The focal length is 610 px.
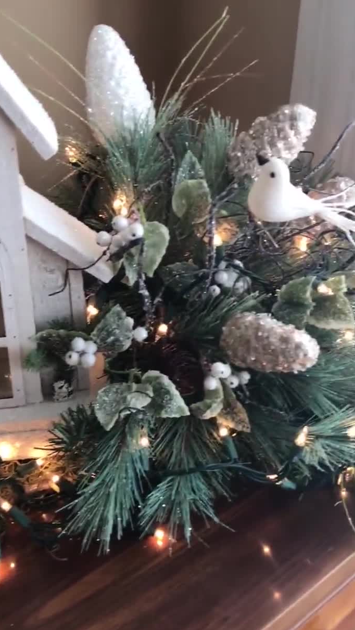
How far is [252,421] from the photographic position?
633 mm

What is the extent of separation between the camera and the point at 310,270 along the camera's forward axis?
2.17 ft

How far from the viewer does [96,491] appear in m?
0.59

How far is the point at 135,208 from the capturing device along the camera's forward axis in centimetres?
61

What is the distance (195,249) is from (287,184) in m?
0.14

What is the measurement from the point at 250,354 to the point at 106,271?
165 millimetres

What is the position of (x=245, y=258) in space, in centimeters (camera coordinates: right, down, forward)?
(8, -6, 67)

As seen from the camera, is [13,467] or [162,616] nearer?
[162,616]

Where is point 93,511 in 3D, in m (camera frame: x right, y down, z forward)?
(-0.08, 0.19, 0.58)

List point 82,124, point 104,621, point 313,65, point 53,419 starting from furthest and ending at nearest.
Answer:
1. point 82,124
2. point 313,65
3. point 53,419
4. point 104,621

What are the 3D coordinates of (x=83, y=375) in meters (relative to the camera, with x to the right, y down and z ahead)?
(-0.10, 0.07, 0.68)

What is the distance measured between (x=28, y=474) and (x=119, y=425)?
5.0 inches

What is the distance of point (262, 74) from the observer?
115 cm

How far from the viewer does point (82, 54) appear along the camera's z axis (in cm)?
118

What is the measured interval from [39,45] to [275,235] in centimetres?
69

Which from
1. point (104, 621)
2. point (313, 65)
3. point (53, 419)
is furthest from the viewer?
point (313, 65)

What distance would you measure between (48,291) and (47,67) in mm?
696

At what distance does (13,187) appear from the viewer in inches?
22.4

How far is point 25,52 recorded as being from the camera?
1.10 metres

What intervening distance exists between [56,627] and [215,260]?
37 centimetres

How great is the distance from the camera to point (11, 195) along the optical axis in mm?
572

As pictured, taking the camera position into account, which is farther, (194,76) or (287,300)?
(194,76)

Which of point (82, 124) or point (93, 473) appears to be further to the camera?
point (82, 124)
